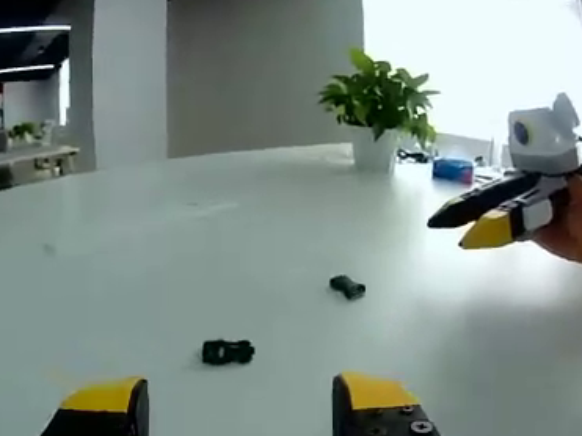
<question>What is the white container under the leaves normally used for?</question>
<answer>It is a pot, normally used for holding a plant and its soil.</answer>
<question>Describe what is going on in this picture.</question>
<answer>A robot's gripper with yellow-tipped fingers faces a pale table with two small dark objects lying on it. Another gripper with black and yellow tips reaches in from the right, and a potted plant stands towards the back near a bright area. Further away on the left, part of a room with another table can be seen.</answer>
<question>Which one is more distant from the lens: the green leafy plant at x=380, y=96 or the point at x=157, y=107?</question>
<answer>point at x=157, y=107</answer>
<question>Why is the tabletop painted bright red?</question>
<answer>The tabletop isn't red; it's white or pale grey.</answer>
